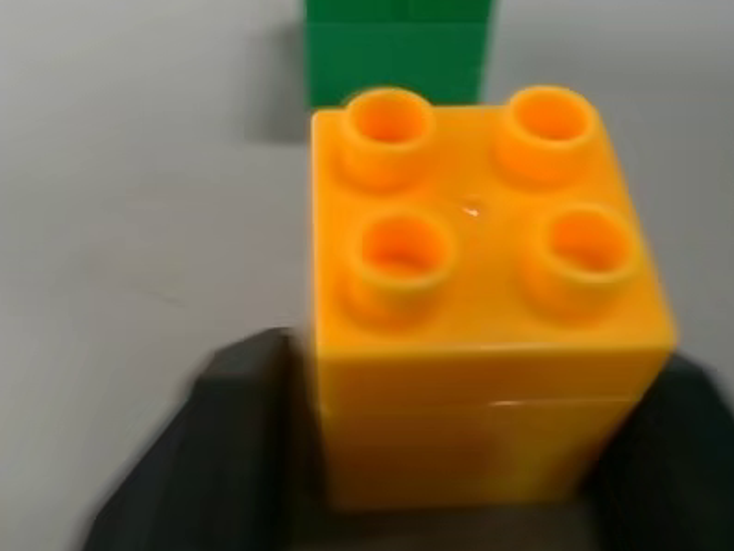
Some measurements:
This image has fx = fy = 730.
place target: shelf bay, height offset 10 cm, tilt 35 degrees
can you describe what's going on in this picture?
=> a yellow-orange toy block with hollow studs sits between the dark fingers of a gripper. behind it there's a green block, partly cut off by the top of the photo. they're over a plain grey surface, and parts of the image are blurry.
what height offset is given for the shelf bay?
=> the height offset for the shelf bay is 10 cm.
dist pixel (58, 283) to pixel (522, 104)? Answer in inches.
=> 2.7 inches
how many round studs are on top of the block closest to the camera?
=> four studs
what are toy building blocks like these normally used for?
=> they're normally snapped together by kids to build things.
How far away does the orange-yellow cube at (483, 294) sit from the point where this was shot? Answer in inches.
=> 2.7 inches
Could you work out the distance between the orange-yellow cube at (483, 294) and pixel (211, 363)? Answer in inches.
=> 1.4 inches
